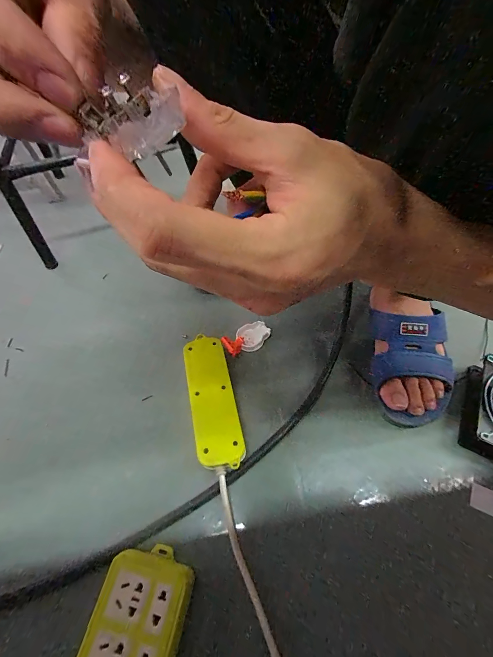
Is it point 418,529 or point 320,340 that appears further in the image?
point 320,340

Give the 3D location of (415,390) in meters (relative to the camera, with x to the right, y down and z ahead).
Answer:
(0.209, 0.077, 0.360)

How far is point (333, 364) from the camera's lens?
1.332ft

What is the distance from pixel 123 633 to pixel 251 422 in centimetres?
22.5

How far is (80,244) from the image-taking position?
0.572m

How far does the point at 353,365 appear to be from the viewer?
0.400m

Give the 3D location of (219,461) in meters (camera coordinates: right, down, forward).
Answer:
(-0.030, 0.151, 0.330)

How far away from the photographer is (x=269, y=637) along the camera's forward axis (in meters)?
0.269

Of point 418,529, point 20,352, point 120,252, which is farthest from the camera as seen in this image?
point 120,252

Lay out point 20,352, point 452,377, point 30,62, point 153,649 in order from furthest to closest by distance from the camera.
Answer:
point 20,352
point 452,377
point 153,649
point 30,62

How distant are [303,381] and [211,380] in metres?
0.127

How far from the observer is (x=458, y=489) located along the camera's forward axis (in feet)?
1.066

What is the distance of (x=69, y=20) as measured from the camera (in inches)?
3.84

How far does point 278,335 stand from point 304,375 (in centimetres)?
7.3

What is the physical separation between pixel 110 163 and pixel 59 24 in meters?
0.055

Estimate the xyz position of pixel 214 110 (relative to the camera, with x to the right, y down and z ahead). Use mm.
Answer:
(-12, -80, 107)

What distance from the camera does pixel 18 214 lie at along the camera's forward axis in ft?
1.557

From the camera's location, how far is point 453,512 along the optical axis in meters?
0.316

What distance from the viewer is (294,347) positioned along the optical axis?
437mm

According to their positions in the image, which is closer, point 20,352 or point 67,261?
point 20,352

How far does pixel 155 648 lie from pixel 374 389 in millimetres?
340

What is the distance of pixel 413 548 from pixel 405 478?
0.217 ft

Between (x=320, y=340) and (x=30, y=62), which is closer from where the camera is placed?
(x=30, y=62)
